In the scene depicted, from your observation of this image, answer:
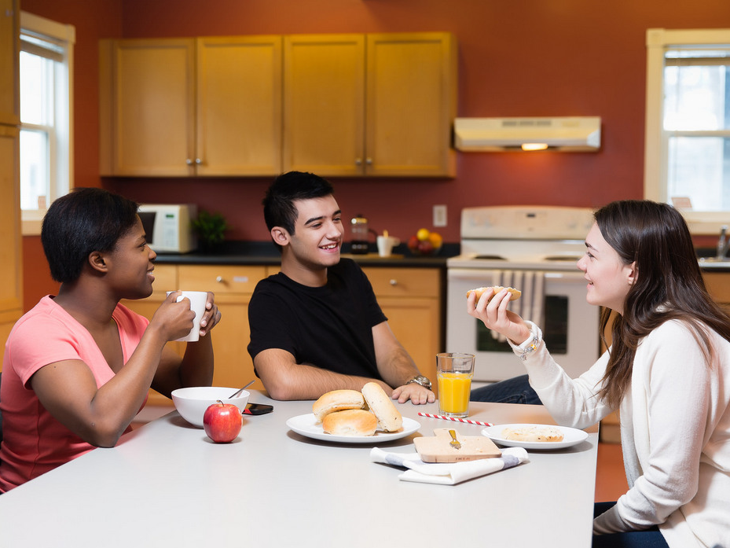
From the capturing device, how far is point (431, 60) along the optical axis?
4.52 meters

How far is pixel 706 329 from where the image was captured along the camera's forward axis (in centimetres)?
139

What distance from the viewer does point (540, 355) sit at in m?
1.62

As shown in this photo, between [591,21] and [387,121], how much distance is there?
130 centimetres

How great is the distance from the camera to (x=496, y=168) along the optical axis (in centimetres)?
485

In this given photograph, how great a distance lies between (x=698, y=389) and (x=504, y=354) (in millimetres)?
2862

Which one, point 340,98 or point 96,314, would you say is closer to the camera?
point 96,314

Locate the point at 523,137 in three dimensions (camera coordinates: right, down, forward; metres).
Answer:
(0.87, -0.75, 4.54)

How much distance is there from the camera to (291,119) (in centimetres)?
468

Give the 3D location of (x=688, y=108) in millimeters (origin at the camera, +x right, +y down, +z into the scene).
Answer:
(1840, -942, 4728)

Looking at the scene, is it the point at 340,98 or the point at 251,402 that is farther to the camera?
the point at 340,98

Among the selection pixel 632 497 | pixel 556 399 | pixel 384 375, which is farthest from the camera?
pixel 384 375

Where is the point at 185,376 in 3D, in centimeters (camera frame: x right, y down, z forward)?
(-44, 25, 199)

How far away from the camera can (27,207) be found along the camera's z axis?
4.29 meters

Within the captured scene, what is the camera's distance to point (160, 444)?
57.5 inches

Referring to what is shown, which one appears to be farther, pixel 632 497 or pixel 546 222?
pixel 546 222

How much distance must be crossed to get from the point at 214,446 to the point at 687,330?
0.82 metres

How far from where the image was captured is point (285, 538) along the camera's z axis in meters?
1.00

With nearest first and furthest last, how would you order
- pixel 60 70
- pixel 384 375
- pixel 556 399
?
1. pixel 556 399
2. pixel 384 375
3. pixel 60 70

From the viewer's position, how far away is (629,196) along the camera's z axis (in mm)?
4761

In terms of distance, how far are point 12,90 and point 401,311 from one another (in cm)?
210

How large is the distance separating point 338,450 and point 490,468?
11.4 inches

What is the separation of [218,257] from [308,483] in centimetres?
329
